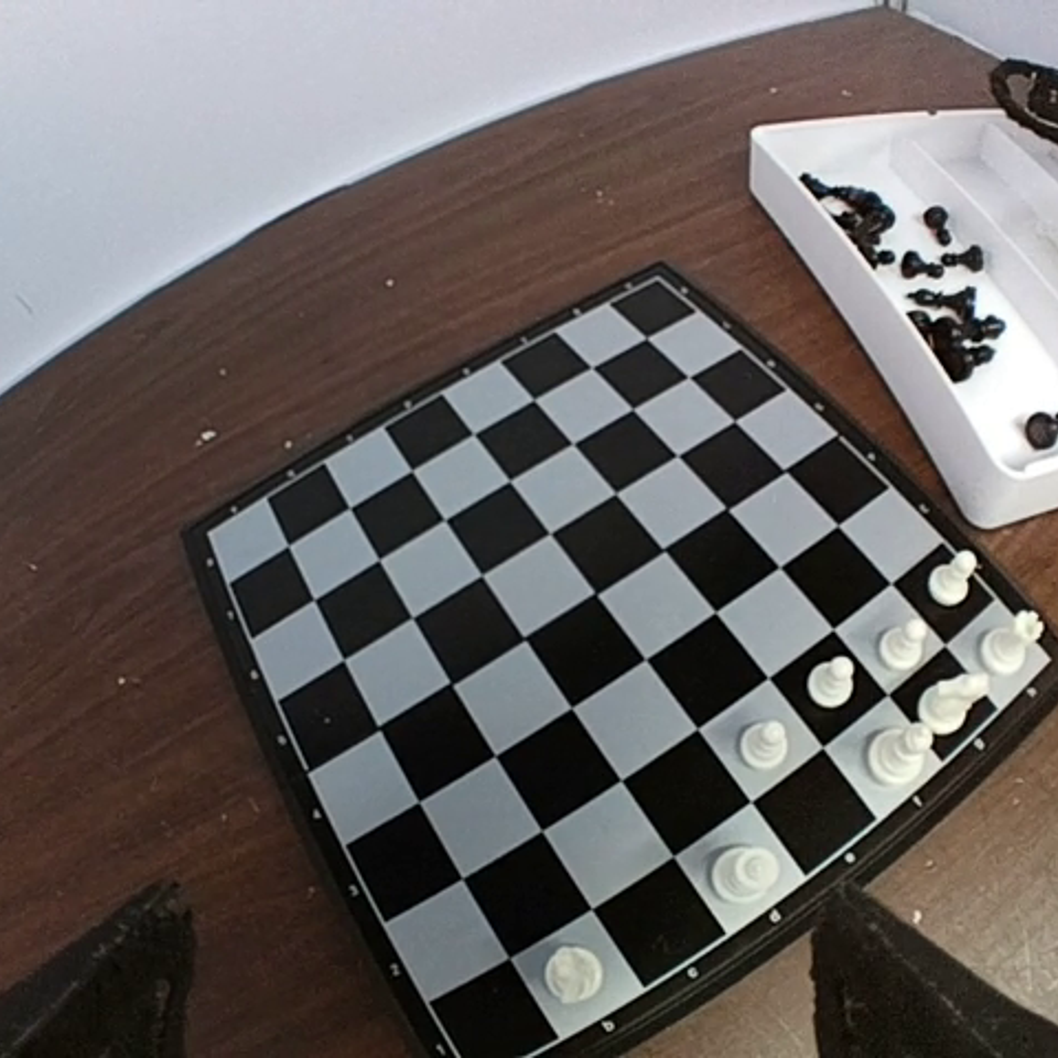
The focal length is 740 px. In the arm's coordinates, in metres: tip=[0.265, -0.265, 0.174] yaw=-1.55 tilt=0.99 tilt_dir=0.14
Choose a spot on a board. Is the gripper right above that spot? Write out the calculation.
Board: at (510, 611)
Going straight down, the gripper lands at: (582, 952)
Error right in the picture ≈ -0.023 m
Error up in the picture ≈ 0.124 m
Picture right, in the arm's axes = (cos(yaw), sin(yaw)) = (cos(-1.55), sin(-1.55)) = (0.021, -1.000)
Picture up, in the arm's axes = (-sin(yaw), cos(yaw)) = (1.000, 0.021)
Move = error right * picture right + error up * picture up = -0.023 * (0.021, -1.000) + 0.124 * (1.000, 0.021) = (0.124, 0.026) m
Target = tip + move = (0.265, -0.265) + (0.124, 0.026) = (0.389, -0.239) m
Distance to move = sqrt(0.124^2 + 0.026^2) = 0.127 m
Lined up (within 0.02 m)? 0.127 >= 0.02, so no
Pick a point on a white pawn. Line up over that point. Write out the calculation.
White pawn: at (951, 578)
Going straight down, the gripper lands at: (582, 952)
Error right in the picture ≈ 0.143 m
Error up in the picture ≈ 0.115 m
Picture right, in the arm's axes = (cos(yaw), sin(yaw)) = (cos(-1.55), sin(-1.55)) = (0.021, -1.000)
Picture up, in the arm's axes = (-sin(yaw), cos(yaw)) = (1.000, 0.021)
Move = error right * picture right + error up * picture up = 0.143 * (0.021, -1.000) + 0.115 * (1.000, 0.021) = (0.118, -0.141) m
Target = tip + move = (0.265, -0.265) + (0.118, -0.141) = (0.383, -0.406) m
Distance to move = sqrt(0.118^2 + (-0.141)^2) = 0.184 m
Lined up before moving (within 0.02 m)? 0.184 >= 0.02, so no
